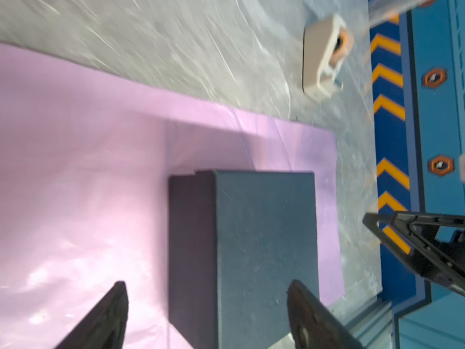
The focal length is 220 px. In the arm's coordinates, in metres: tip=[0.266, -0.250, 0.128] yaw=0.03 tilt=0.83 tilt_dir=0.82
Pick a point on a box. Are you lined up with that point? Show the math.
Box: at (263, 247)
Spot straight below the gripper: (122, 244)
Error right in the image ≈ 0.085 m
Error up in the image ≈ -0.002 m
Image right, in the arm's axes = (cos(yaw), sin(yaw)) = (cos(0.03), sin(0.03)) = (1.000, 0.030)
Image up, in the arm's axes = (-sin(yaw), cos(yaw)) = (-0.030, 1.000)
Move = error right × image right + error up × image up = 0.085 × (1.000, 0.030) + (-0.002) × (-0.030, 1.000) = (0.085, 0.001) m
Target = tip + move = (0.266, -0.250) + (0.085, 0.001) = (0.351, -0.249) m
Length of the move = √(0.085² + 0.001²) = 0.085 m
Lined up (within 0.02 m)? 0.085 ≥ 0.02, so no
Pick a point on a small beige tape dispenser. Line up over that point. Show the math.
Small beige tape dispenser: at (323, 55)
Spot straight below the gripper: (122, 244)
Error right in the image ≈ 0.287 m
Error up in the image ≈ 0.235 m
Image right, in the arm's axes = (cos(yaw), sin(yaw)) = (cos(0.03), sin(0.03)) = (1.000, 0.030)
Image up, in the arm's axes = (-sin(yaw), cos(yaw)) = (-0.030, 1.000)
Move = error right × image right + error up × image up = 0.287 × (1.000, 0.030) + 0.235 × (-0.030, 1.000) = (0.280, 0.244) m
Target = tip + move = (0.266, -0.250) + (0.280, 0.244) = (0.546, -0.006) m
Length of the move = √(0.280² + 0.244²) = 0.371 m
Lined up already (within 0.02 m)? 0.371 ≥ 0.02, so no
